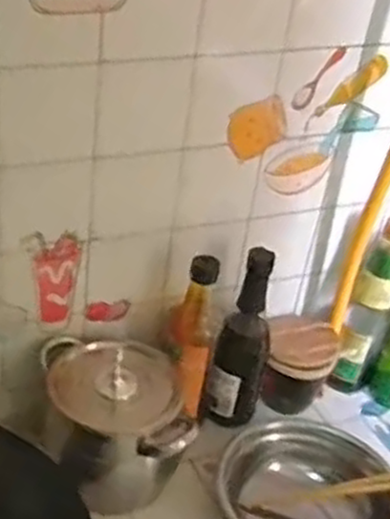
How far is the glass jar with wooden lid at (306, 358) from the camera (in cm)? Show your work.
Endpoints: (292, 314), (292, 415)
Real size ≈ 13.0 cm
Size in pixels = 415 − 314 = 101 px
Focal length ≈ 750 px
Depth = focal length × real size ÷ size in pixels = 750 × 13.0 ÷ 101 = 96.5 cm
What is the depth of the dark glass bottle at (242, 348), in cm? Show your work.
Endpoints: (266, 248), (222, 426)
Real size ≈ 21.6 cm
Size in pixels = √((266 − 222)² + (426 − 248)²) = 183 px
Depth = focal length × real size ÷ size in pixels = 750 × 21.6 ÷ 183 = 88.5 cm
